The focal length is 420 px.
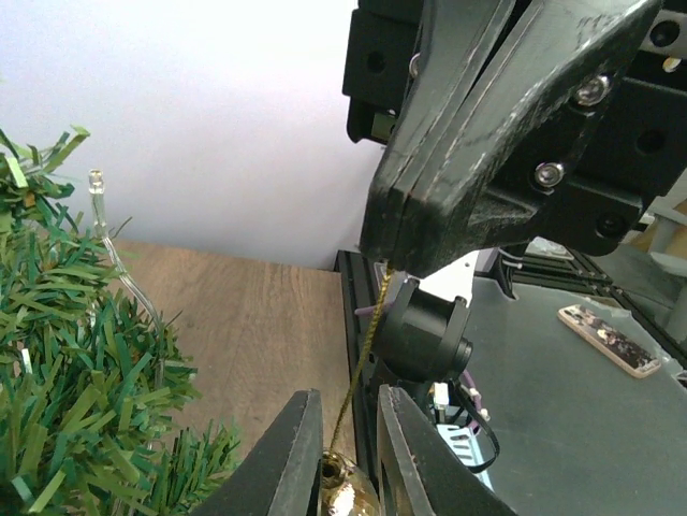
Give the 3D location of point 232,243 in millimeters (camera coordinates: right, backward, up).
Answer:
(-194, -708, 31)

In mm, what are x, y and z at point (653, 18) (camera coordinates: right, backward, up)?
(63, -87, 50)

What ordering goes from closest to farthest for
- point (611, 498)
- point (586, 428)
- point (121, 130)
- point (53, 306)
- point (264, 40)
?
1. point (53, 306)
2. point (611, 498)
3. point (586, 428)
4. point (264, 40)
5. point (121, 130)

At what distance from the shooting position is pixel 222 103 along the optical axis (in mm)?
590

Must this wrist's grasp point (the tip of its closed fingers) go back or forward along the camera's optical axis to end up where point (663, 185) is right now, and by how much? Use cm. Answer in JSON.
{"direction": "forward", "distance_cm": 2.0}

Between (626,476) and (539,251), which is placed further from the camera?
(539,251)

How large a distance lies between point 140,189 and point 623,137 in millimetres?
666

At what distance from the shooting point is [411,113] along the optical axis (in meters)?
0.07

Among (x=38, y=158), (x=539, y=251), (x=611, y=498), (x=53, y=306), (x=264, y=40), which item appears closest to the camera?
(x=38, y=158)

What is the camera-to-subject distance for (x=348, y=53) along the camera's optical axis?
136mm

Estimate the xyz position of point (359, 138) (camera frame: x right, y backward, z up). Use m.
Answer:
(0.004, -0.158, 0.046)

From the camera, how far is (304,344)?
52.4 cm

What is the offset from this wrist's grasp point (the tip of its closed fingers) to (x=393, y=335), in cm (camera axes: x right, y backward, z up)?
(4.0, -28.4, -3.2)

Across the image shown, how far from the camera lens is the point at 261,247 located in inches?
28.24

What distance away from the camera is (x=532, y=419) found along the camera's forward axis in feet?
1.63

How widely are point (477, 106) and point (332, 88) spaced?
57.1 centimetres

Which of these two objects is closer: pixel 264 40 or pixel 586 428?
pixel 586 428

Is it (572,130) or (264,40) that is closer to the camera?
(572,130)

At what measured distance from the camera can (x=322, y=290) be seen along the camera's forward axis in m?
0.63

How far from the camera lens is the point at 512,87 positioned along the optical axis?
0.07m

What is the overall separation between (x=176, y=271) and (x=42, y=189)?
525mm

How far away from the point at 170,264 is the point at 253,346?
19.5 centimetres

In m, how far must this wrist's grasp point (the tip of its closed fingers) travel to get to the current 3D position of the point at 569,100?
0.09

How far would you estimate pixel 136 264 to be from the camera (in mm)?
581

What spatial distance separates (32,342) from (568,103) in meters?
0.18

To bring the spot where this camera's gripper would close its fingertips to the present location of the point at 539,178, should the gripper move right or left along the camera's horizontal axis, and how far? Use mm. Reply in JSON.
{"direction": "right", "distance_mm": 48}

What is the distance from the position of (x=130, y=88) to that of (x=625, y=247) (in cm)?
195.4
